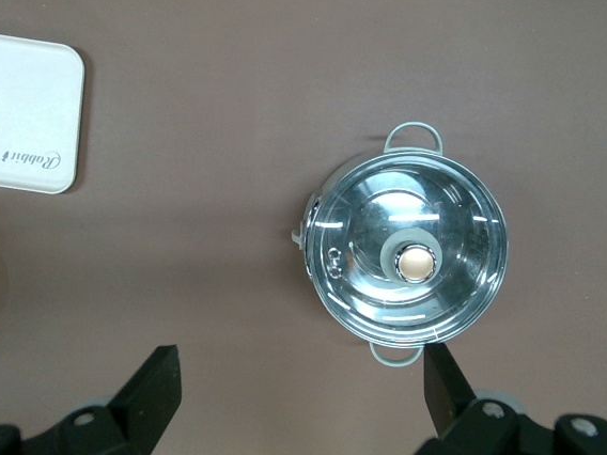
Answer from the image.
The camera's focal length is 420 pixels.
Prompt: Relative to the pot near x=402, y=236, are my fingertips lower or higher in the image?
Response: lower

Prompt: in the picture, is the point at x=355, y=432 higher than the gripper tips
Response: no

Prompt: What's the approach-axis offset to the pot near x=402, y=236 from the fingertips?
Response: about 0.298 meters

